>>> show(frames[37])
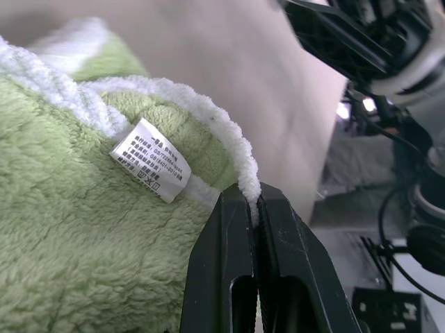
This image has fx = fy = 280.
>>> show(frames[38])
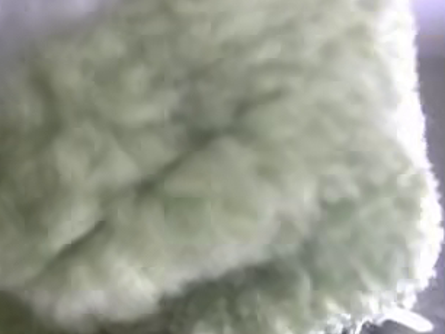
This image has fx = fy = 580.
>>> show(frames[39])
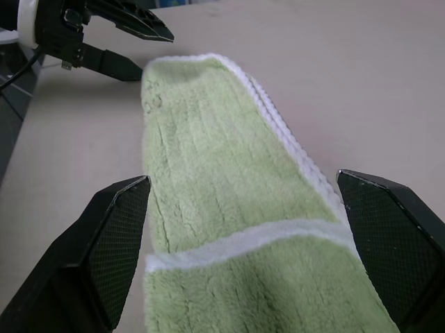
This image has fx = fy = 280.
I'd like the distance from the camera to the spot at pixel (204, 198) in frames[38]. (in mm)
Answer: 56 millimetres.
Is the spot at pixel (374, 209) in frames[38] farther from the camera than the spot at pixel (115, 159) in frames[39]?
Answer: No.
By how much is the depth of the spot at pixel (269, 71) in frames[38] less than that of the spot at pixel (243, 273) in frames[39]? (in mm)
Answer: 75 millimetres.
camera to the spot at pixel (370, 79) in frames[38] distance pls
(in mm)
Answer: 65 millimetres.
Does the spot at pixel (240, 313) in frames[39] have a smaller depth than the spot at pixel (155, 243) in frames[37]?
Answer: No.
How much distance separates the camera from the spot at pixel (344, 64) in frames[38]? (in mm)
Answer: 64 millimetres.
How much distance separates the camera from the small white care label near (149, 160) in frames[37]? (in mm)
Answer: 99 millimetres.
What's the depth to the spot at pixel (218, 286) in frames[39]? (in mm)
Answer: 131 millimetres.
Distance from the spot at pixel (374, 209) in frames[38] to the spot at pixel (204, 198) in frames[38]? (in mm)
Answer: 19 millimetres.
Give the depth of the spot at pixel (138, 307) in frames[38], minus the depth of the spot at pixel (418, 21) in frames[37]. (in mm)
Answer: -100 millimetres.
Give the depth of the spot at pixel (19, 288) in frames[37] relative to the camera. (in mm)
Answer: 63 millimetres.
